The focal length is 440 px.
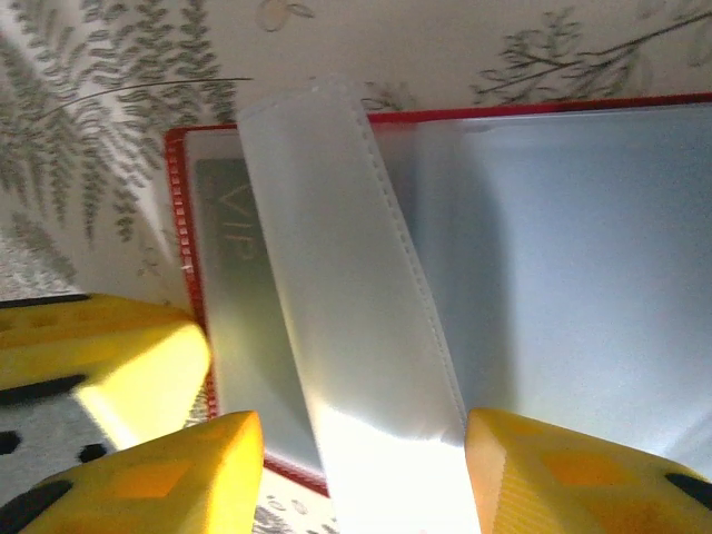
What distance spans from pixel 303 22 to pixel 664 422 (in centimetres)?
11.5

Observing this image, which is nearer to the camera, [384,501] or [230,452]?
[230,452]

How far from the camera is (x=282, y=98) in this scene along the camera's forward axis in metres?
0.107

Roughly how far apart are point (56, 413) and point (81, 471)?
0.123 feet

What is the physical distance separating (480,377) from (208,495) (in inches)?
2.44

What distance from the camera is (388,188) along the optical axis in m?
0.098

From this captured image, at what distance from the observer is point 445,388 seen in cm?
10.2

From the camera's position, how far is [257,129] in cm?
11.1

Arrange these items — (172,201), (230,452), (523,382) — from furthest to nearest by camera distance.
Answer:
(172,201), (523,382), (230,452)

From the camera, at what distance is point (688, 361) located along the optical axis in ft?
0.259

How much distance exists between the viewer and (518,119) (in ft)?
0.273

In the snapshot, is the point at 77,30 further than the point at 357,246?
Yes

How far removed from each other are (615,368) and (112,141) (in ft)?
0.518

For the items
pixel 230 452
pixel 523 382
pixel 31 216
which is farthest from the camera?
pixel 31 216

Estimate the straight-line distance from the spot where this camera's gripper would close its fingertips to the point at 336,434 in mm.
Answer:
27

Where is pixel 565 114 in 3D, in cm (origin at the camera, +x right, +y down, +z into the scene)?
(3.8, -2.8, 8.0)

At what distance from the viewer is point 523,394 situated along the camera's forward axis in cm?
9.5

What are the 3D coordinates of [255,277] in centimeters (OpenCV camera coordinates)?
(-3.0, 0.3, 12.6)

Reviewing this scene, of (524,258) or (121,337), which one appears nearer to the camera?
(524,258)

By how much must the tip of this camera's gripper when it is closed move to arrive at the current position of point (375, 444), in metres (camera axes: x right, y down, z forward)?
(0.003, 0.011, 0.019)

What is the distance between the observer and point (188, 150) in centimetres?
12.8

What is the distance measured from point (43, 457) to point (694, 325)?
0.138 meters

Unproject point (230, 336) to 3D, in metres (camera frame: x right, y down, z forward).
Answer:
(-0.040, 0.022, 0.137)

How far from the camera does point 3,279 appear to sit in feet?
0.674

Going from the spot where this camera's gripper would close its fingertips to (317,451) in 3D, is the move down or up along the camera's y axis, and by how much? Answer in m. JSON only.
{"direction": "down", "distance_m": 0.020}

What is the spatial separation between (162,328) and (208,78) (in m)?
0.072

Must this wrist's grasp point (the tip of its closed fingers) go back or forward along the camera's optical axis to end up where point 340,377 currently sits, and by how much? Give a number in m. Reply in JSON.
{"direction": "forward", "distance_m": 0.020}
